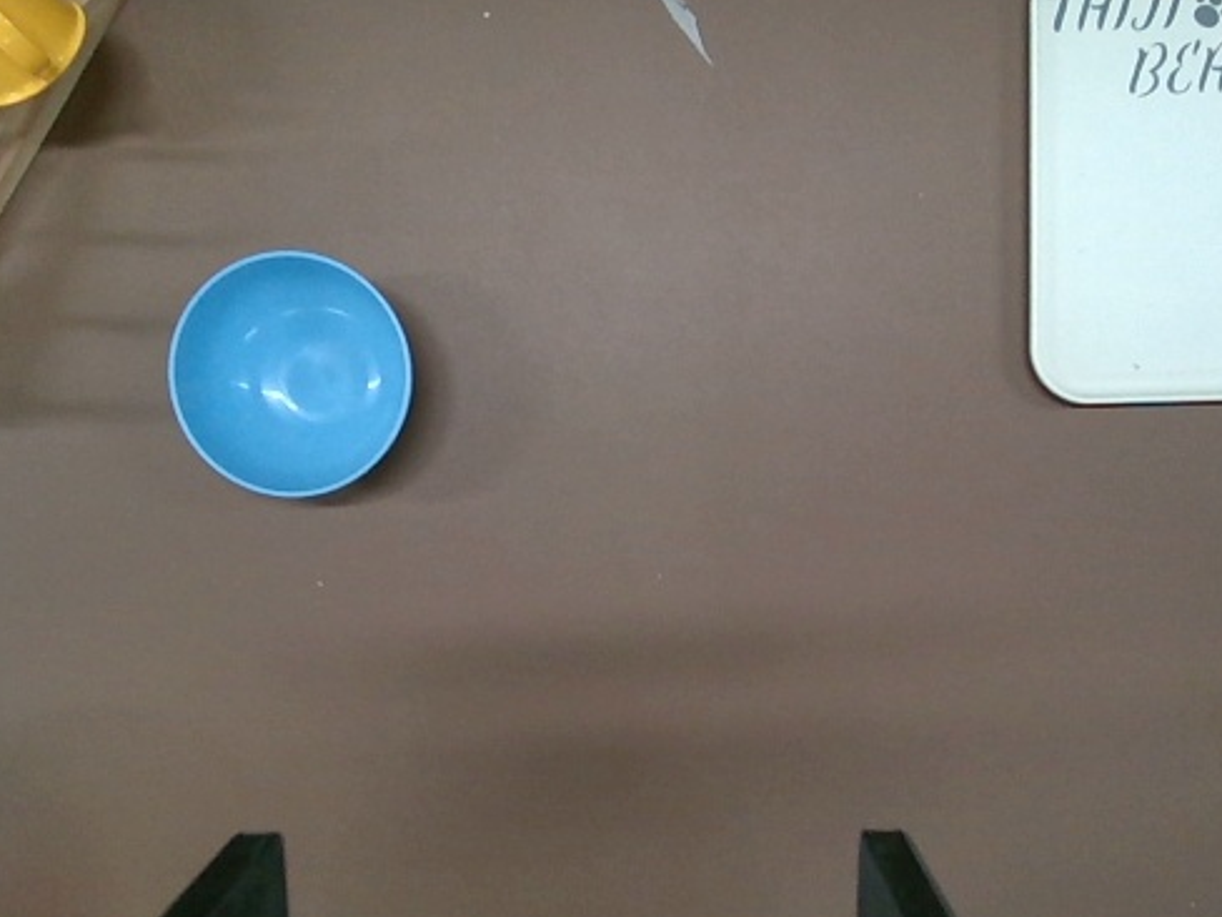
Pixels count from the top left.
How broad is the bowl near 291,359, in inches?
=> Close to 5.1 in.
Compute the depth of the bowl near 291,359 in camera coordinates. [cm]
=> 56.6 cm or so.
